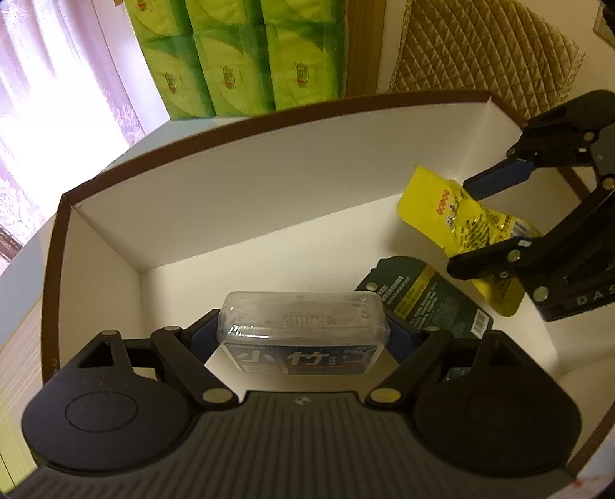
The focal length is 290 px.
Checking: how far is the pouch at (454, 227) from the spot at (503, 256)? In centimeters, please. 3.3 cm
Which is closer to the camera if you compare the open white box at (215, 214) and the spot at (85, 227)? the spot at (85, 227)
